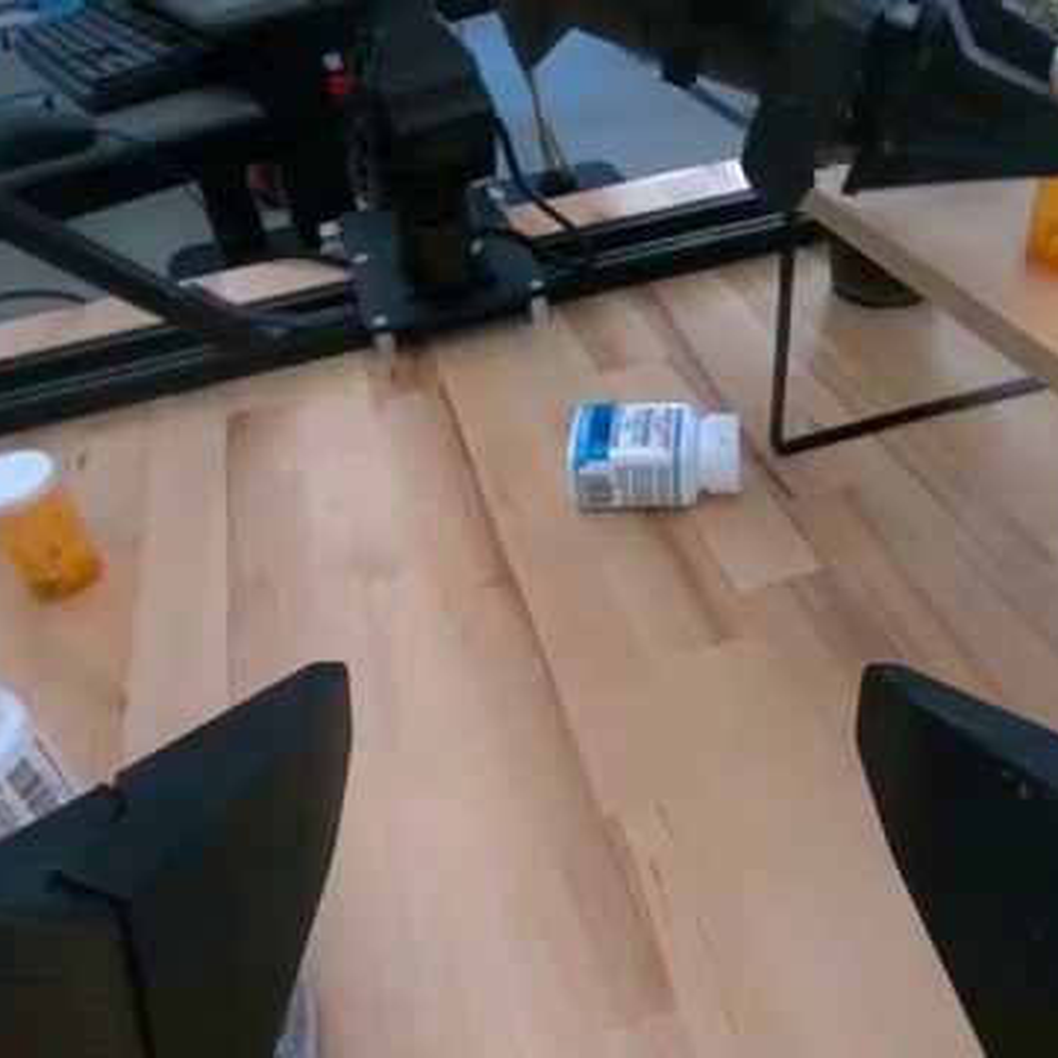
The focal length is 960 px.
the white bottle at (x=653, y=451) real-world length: 83 mm
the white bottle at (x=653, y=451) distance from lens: 460 mm
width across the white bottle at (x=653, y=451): 52 mm
